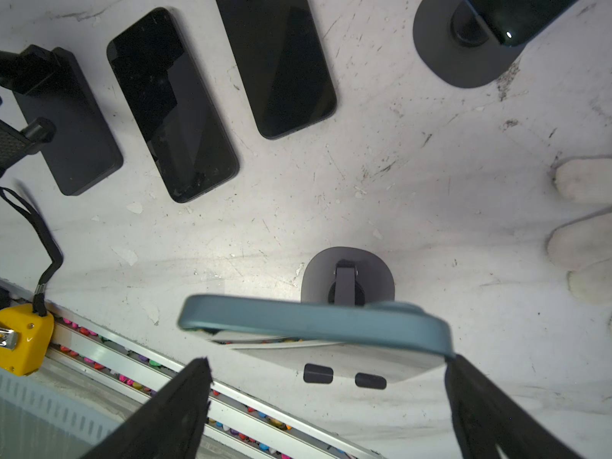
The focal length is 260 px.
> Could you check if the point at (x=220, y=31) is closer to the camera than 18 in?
yes
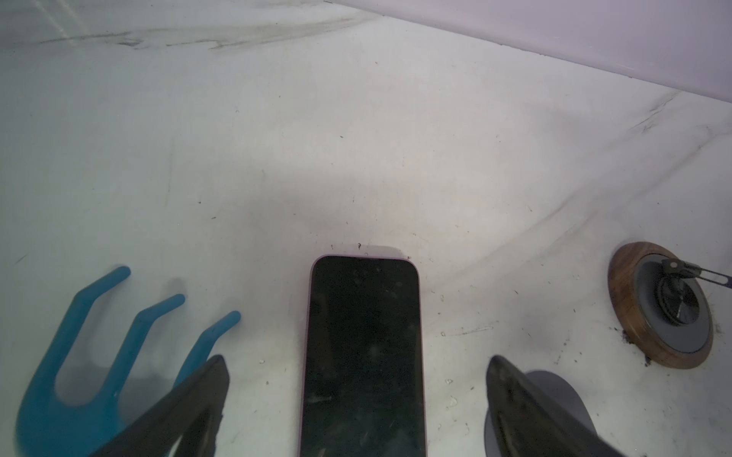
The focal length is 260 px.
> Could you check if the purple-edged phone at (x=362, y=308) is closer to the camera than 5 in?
no
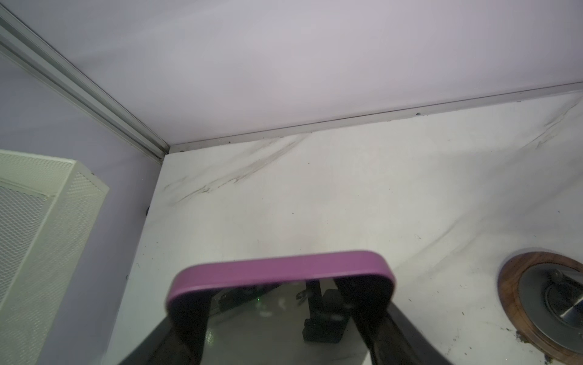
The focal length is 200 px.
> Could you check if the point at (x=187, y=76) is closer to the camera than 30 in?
yes
